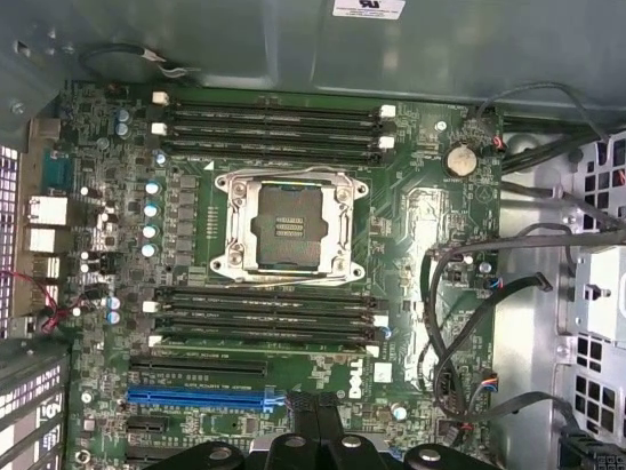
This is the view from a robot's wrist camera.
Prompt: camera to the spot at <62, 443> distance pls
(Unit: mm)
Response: around 287 mm

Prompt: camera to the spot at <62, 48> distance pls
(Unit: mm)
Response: around 242 mm

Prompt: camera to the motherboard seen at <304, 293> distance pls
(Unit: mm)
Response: around 301 mm

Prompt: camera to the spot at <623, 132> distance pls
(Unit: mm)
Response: around 305 mm

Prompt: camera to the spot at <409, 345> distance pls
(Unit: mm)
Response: around 307 mm

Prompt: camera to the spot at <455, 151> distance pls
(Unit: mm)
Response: around 309 mm

